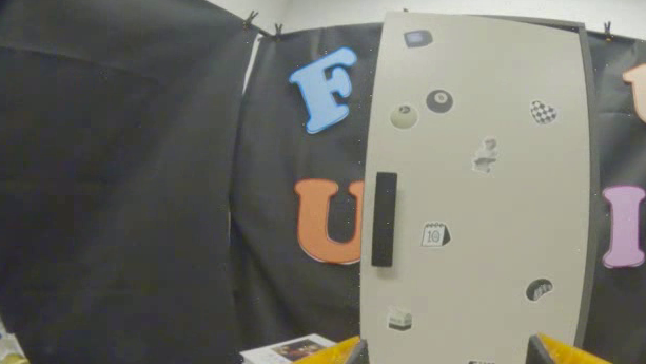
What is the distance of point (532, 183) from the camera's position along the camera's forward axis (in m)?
0.424

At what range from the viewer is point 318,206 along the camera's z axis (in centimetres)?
112.0

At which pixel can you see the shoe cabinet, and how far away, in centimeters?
[475,214], 43.6 centimeters

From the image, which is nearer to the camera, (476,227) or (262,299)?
(476,227)

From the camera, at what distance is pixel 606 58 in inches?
33.66

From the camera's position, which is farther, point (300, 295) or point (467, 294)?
point (300, 295)

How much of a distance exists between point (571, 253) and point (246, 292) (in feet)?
3.580

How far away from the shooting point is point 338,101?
117.9cm

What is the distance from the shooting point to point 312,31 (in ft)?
4.227

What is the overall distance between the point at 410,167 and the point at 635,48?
1.180 metres

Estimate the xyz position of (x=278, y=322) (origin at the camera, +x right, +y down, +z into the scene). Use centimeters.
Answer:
(-18.7, 55.0, 113.2)

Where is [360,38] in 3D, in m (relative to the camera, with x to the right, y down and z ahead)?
(0.101, -0.614, 1.194)

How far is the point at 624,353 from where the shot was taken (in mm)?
688

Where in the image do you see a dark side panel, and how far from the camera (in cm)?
[589,183], 40.3 cm

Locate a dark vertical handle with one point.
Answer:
(384, 218)

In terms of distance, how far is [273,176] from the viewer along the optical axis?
1.205m

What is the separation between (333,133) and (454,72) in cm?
70.5

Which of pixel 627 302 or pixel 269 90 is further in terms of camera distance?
pixel 269 90

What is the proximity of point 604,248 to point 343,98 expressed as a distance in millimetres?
1045

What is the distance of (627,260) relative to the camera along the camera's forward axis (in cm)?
73.7

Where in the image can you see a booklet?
(287,351)
